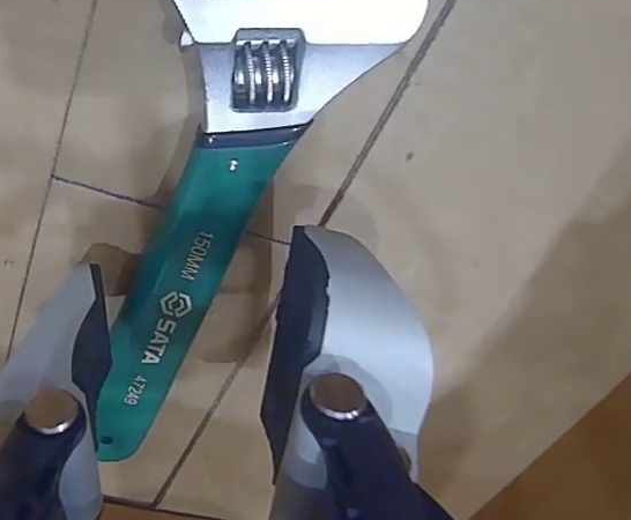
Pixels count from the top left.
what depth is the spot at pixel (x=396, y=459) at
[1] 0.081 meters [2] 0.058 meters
1

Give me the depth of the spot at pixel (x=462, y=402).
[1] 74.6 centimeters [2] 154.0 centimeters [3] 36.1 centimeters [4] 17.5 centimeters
4

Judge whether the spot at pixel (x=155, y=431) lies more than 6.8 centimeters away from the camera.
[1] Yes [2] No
1

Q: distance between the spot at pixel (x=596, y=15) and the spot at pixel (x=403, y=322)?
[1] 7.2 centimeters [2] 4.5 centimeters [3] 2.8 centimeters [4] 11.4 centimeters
1

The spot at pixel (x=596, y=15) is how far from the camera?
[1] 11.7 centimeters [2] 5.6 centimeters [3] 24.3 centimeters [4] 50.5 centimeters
1

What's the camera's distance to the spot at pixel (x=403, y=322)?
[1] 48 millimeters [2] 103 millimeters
2

